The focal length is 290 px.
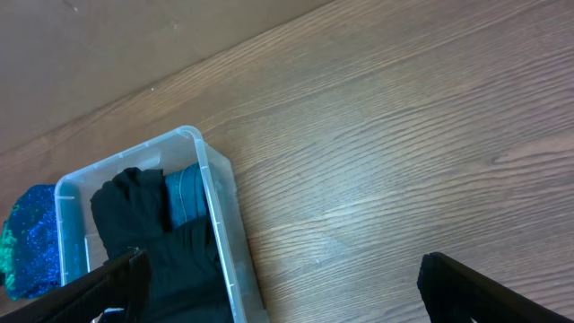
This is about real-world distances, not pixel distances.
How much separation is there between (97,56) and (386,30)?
53.1cm

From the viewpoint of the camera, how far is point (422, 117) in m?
0.47

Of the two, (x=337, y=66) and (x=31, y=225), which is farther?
(x=31, y=225)

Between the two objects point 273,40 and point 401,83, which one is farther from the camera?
point 273,40

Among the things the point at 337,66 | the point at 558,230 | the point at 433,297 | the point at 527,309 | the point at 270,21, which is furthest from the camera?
the point at 270,21

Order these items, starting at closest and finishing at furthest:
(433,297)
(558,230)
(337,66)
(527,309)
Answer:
1. (527,309)
2. (433,297)
3. (558,230)
4. (337,66)

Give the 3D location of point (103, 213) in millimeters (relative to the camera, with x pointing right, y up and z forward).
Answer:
(-292, -85, 466)

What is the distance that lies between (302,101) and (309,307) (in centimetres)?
34.9

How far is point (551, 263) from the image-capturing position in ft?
1.27

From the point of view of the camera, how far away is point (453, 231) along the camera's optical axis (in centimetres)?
42.7

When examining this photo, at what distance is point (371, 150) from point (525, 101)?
0.771 feet

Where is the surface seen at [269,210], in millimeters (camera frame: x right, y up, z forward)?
(-26, -88, 511)

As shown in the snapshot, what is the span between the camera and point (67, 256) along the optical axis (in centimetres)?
45.1

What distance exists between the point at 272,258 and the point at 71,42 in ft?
1.66

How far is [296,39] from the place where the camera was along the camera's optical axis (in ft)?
1.85

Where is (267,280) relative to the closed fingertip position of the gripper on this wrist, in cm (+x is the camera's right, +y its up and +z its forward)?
(-2.8, -16.7, 39.3)

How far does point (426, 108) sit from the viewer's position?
18.61 inches

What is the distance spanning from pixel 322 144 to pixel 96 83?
1.580 feet

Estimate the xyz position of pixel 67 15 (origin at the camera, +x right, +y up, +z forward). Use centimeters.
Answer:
(-33.8, 22.5, 44.9)

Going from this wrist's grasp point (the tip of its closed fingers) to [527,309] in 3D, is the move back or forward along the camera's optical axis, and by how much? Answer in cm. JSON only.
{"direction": "back", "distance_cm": 3.7}

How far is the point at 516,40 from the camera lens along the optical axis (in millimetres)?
455

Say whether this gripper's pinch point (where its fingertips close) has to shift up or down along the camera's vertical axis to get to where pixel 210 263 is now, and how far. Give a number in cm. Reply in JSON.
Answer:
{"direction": "down", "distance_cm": 11.2}

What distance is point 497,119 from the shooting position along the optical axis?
17.34 inches

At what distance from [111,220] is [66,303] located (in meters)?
0.47

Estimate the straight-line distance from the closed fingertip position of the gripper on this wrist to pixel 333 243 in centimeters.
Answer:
39.7

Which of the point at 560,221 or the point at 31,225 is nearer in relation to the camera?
the point at 560,221

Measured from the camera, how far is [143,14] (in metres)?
0.48
